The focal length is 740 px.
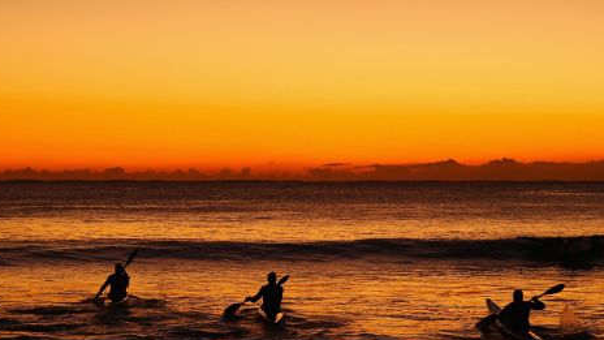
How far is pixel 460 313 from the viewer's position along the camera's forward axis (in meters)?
24.2

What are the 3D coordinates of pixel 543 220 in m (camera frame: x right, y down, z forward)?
(25.40, 5.41, 81.09)

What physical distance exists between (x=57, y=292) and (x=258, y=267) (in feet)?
44.8

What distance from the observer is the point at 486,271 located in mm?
38955

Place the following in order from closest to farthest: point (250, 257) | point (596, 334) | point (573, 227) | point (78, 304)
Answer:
point (596, 334) → point (78, 304) → point (250, 257) → point (573, 227)

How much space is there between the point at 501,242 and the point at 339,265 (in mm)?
16123

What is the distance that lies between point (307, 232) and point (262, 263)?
21.7 meters

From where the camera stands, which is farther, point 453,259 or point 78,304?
point 453,259

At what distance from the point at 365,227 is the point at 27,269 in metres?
38.6

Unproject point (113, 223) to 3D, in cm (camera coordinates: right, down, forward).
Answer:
(-1876, 535, 7211)

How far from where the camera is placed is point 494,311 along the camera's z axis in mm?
21162

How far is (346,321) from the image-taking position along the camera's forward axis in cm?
2245

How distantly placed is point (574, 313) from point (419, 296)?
18.9 feet

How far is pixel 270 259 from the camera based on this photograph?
42955 mm

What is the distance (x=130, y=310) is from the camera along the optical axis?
23.5m

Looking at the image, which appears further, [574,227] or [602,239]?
[574,227]

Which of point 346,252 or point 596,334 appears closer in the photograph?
point 596,334

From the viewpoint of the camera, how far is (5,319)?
835 inches

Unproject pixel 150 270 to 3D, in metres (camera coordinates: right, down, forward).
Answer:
(-7.68, 5.09, 36.74)

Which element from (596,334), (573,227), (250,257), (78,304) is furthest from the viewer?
(573,227)

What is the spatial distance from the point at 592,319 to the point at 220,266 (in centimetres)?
2105

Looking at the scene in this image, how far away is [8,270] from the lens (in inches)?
1363

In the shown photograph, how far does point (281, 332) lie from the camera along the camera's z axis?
20305 millimetres
